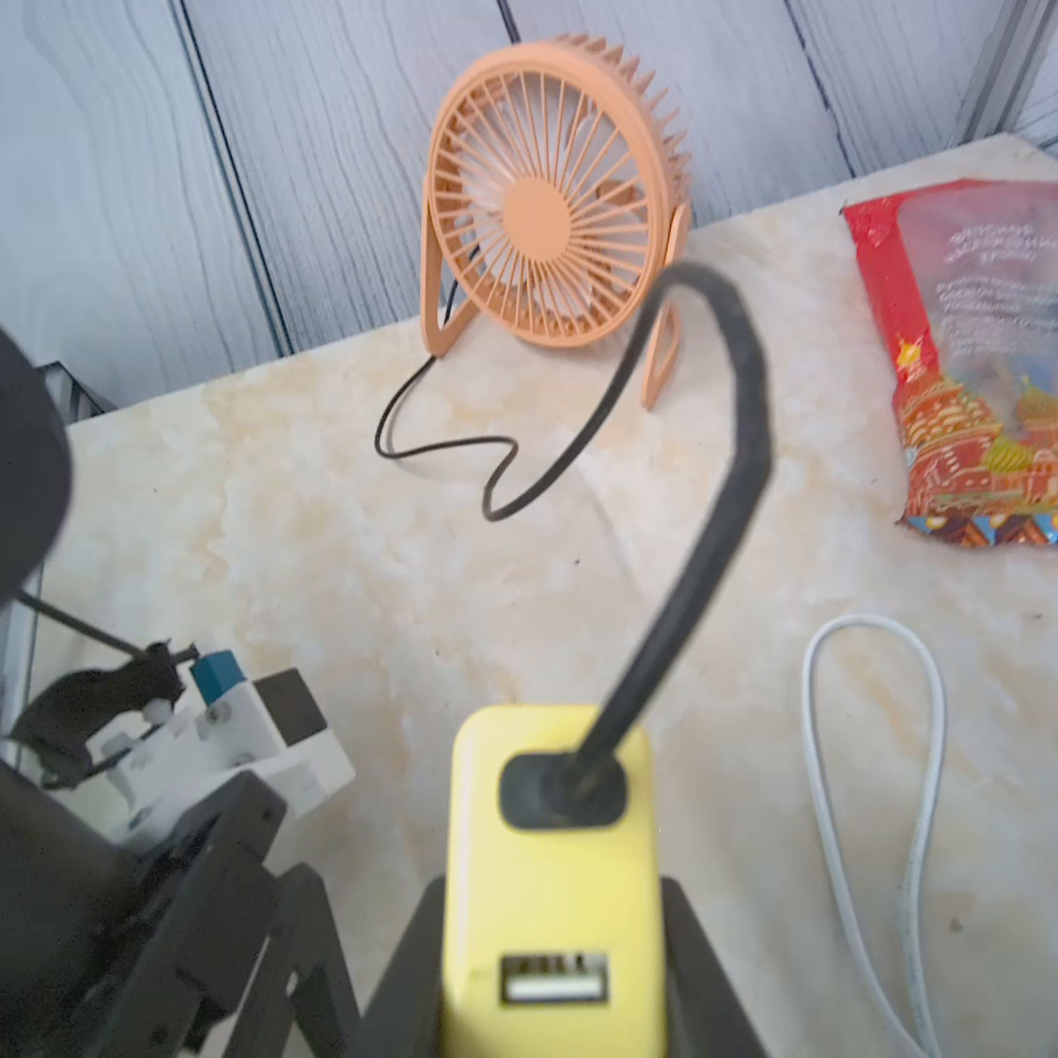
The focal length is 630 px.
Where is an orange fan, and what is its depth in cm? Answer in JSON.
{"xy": [553, 204], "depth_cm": 30.9}
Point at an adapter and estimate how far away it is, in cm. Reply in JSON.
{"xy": [549, 868], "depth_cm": 7.2}
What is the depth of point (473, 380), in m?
0.361
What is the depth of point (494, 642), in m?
0.270
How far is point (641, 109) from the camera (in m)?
0.271
